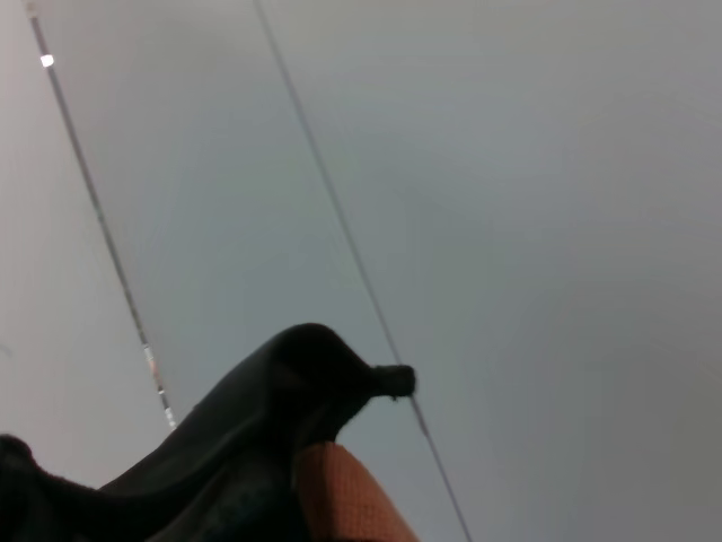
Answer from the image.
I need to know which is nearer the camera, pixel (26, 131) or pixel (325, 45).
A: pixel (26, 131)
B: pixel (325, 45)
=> B: pixel (325, 45)
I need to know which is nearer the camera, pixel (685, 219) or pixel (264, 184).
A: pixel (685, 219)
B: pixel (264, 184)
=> A: pixel (685, 219)
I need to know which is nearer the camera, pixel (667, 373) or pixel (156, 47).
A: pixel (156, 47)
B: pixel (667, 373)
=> B: pixel (667, 373)
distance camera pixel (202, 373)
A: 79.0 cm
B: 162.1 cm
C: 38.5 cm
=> A: 79.0 cm
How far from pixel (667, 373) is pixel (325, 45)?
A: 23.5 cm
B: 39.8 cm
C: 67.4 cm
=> B: 39.8 cm
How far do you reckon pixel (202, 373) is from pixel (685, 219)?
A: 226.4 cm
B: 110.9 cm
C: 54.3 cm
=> C: 54.3 cm
